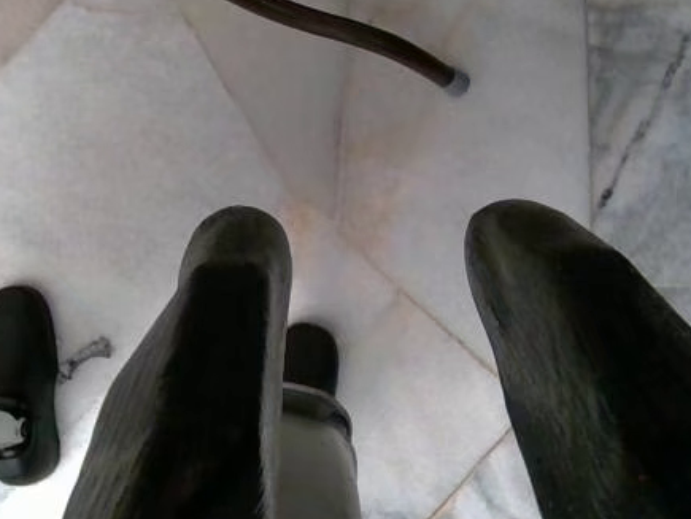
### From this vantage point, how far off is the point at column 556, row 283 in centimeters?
7.9 cm

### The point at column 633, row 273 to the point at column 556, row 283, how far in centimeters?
0.9 cm

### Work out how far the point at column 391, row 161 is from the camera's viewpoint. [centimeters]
64.2 cm

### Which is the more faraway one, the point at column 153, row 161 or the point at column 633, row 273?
the point at column 153, row 161

